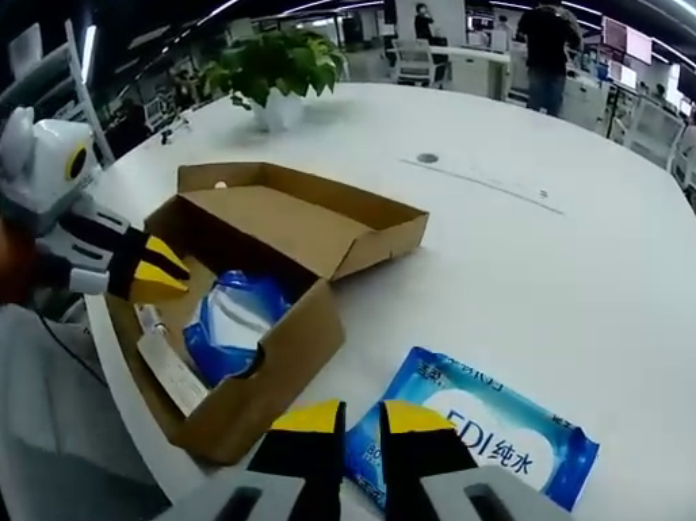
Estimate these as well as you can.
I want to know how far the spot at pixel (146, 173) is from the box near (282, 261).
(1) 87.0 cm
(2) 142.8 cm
(1) 87.0 cm
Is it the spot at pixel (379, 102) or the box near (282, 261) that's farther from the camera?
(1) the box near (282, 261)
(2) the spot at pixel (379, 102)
(2) the spot at pixel (379, 102)
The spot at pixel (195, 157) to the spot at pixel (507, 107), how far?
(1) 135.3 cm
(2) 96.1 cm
(2) 96.1 cm
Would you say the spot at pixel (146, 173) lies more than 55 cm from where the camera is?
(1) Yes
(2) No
(1) Yes
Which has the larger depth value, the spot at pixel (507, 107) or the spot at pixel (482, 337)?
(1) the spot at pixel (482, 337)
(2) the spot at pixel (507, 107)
(2) the spot at pixel (507, 107)
